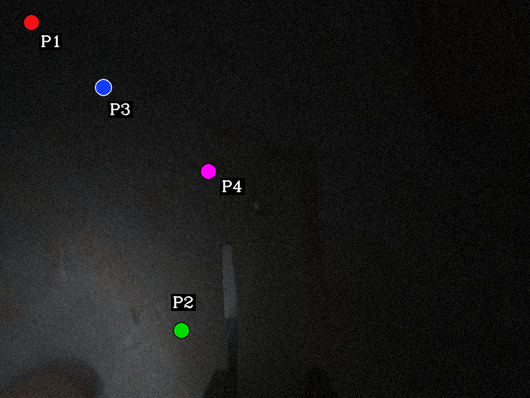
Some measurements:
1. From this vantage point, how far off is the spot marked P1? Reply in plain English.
Depth: 9.3 cm.
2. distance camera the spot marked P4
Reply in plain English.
9.6 cm, roughly.
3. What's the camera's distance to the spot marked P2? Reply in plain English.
Somewhere near 10.3 cm.
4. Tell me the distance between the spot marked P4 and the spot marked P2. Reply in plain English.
Close to 4.7 cm.
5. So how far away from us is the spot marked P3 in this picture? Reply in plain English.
The spot marked P3 sits about 9.4 cm away.
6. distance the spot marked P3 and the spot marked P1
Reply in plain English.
2.6 cm
